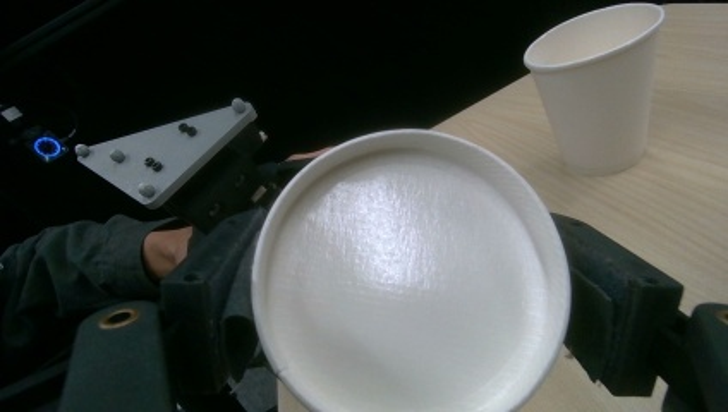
1. In terms of depth, which comes first from the camera: the point at (x=679, y=131) or the upright cup at (x=594, y=88)?
upright cup at (x=594, y=88)
2. The point at (x=576, y=217) is how far from the camera in centimeters?
28.6
3. Determine whether the point at (x=218, y=181) is positioned farther from the camera than the point at (x=327, y=287). True or false?
True.
